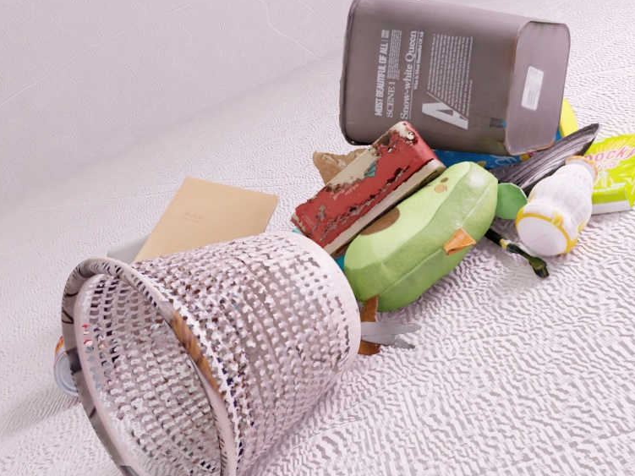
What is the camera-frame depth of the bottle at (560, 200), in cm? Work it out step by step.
Opposite edges: (586, 159), (531, 252)
Physical span across the line of sight ~ 10.9 cm
Apparent span = sqrt((586 - 531)**2 + (252 - 159)**2) = 108 px
Focal length ~ 780 px
Depth = focal length * physical span / apparent span = 780 * 10.9 / 108 = 78.7 cm
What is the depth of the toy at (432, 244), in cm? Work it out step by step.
Opposite edges: (494, 175), (362, 339)
Physical span across the line of sight ~ 22.0 cm
Apparent span = sqrt((494 - 362)**2 + (339 - 175)**2) = 211 px
Depth = focal length * physical span / apparent span = 780 * 22.0 / 211 = 81.3 cm
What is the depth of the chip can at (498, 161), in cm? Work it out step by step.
Opposite edges: (445, 165), (574, 113)
Physical span across the line of sight ~ 18.8 cm
Apparent span = sqrt((574 - 445)**2 + (165 - 113)**2) = 139 px
Depth = focal length * physical span / apparent span = 780 * 18.8 / 139 = 105.5 cm
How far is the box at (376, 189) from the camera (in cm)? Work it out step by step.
Opposite edges: (305, 236), (424, 141)
Physical span across the line of sight ~ 16.8 cm
Apparent span = sqrt((424 - 305)**2 + (236 - 141)**2) = 152 px
Depth = focal length * physical span / apparent span = 780 * 16.8 / 152 = 86.2 cm
